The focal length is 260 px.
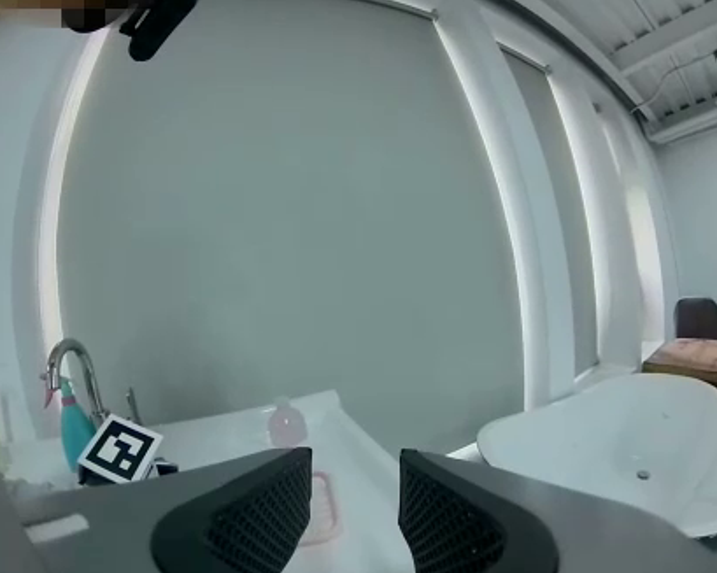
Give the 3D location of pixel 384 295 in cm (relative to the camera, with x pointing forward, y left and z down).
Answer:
(81.6, -8.1, 2.6)

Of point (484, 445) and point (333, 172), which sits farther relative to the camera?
point (333, 172)

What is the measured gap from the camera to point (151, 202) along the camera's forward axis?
62.0cm

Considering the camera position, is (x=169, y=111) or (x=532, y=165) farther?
(x=532, y=165)

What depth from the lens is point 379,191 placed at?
856mm

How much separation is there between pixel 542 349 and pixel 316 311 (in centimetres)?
81.2

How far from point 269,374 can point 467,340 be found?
685 mm

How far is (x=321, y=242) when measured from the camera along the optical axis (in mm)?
769

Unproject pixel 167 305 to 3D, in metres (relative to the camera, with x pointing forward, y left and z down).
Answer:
(0.603, 0.499, 0.038)

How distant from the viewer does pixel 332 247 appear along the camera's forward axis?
0.778 m

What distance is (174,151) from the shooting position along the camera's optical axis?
2.148 feet

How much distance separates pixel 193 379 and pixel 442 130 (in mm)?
1228

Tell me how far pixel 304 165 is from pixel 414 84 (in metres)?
0.648

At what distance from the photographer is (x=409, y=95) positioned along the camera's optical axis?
0.960m

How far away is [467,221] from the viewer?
3.182 ft

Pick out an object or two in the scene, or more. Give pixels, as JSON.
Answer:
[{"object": "distant soap dish", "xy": [321, 509]}]

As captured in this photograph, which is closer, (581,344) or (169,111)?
(169,111)

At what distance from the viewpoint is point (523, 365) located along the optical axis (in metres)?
0.965
